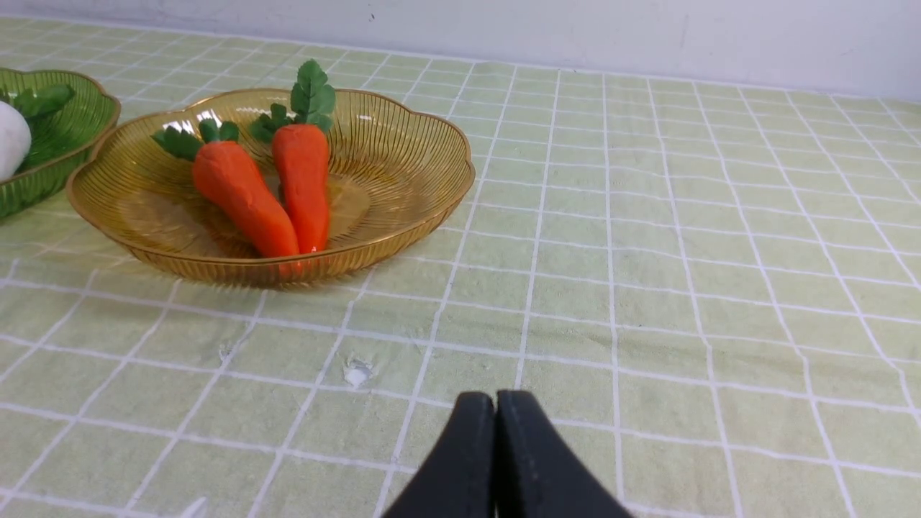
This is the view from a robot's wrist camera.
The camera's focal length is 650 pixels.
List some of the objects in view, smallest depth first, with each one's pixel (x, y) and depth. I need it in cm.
orange toy carrot: [222, 171], 41.2 cm
orange toy carrot: [300, 144], 44.9 cm
white toy vegetable: [19, 114], 46.3 cm
amber plastic bowl: [397, 173], 48.7 cm
green plastic bowl: [62, 142], 49.4 cm

